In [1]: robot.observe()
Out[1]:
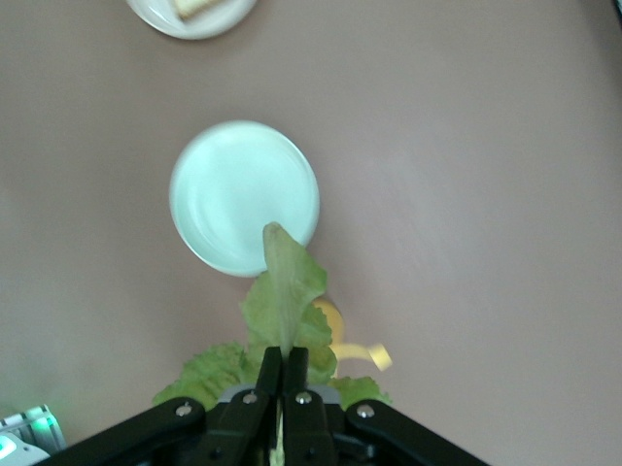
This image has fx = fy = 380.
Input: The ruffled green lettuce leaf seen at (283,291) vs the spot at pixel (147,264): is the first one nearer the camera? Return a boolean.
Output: True
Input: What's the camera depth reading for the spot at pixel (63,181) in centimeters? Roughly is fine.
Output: Along the camera's viewing axis, the spot at pixel (63,181) is 56 centimetres out.
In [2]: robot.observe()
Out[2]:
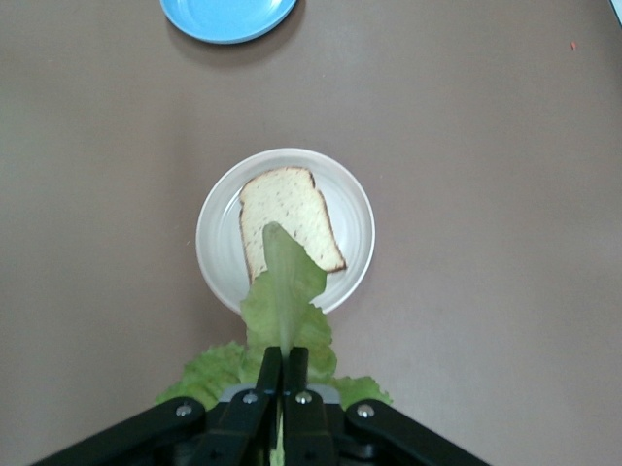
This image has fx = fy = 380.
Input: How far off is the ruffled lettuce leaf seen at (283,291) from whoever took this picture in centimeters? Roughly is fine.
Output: By my estimate, the ruffled lettuce leaf seen at (283,291) is 16 centimetres from the camera.
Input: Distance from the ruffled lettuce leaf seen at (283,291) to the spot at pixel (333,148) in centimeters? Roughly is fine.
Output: The spot at pixel (333,148) and the ruffled lettuce leaf seen at (283,291) sit about 33 centimetres from each other.
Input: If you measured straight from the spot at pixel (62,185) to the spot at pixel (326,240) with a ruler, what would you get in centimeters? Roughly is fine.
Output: The Euclidean distance from the spot at pixel (62,185) to the spot at pixel (326,240) measures 35 centimetres.
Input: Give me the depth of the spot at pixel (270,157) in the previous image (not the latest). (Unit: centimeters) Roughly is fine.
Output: From the lens, the spot at pixel (270,157) in the previous image (not the latest) is about 50 centimetres away.
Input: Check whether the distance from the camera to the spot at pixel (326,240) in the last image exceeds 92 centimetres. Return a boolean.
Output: False
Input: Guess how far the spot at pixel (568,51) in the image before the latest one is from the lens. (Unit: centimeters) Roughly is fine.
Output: Measured from the camera, the spot at pixel (568,51) in the image before the latest one is 45 centimetres away.
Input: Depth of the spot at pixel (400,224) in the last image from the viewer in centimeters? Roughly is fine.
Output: The distance between the lens and the spot at pixel (400,224) in the last image is 43 centimetres.
